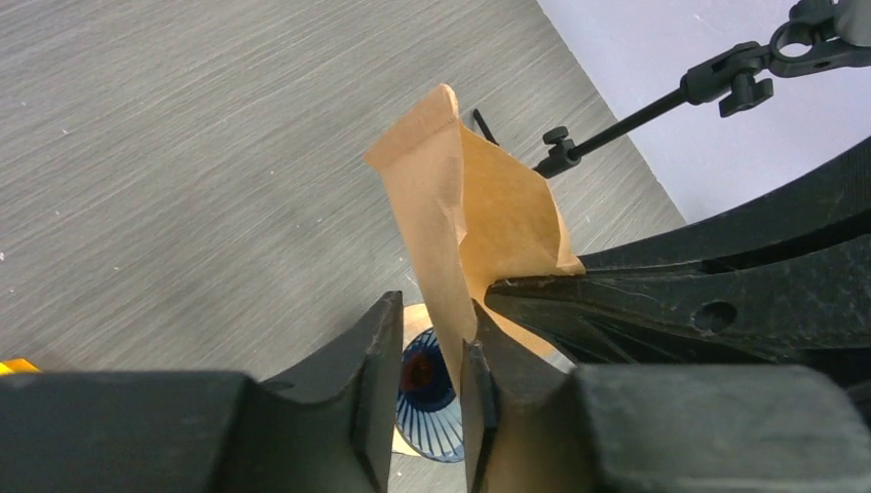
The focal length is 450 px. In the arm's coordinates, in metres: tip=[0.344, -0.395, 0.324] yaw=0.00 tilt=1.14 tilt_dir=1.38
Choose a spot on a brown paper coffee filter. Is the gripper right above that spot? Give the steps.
Brown paper coffee filter: pixel (482, 228)
Where the gripper would land: (427, 302)
Offset right in the picture ≈ 0.011 m
Offset up in the picture ≈ 0.022 m
Picture right, in the arm's axes = (cos(yaw), sin(yaw)) = (cos(0.00), sin(0.00)) = (1.000, 0.000)
Picture up, in the arm's axes = (-sin(yaw), cos(yaw)) = (0.000, 1.000)
Move = offset right · picture right + offset up · picture up = 0.011 · (1.000, 0.000) + 0.022 · (0.000, 1.000) = (0.011, 0.022) m
Target = tip + move = (0.344, -0.395) + (0.011, 0.022) = (0.355, -0.373) m
Length of the move = √(0.011² + 0.022²) = 0.025 m
Lined up (within 0.02 m)? 0.025 ≥ 0.02, so no
